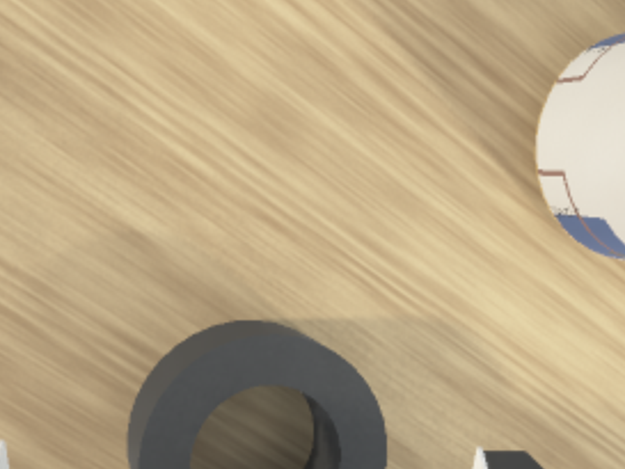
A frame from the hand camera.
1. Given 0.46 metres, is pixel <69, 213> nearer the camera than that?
yes
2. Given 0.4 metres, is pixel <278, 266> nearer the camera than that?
yes
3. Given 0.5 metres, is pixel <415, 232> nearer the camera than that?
yes
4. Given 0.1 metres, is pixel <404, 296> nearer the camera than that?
no
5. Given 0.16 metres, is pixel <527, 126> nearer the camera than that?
no
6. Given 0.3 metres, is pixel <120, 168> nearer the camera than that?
yes
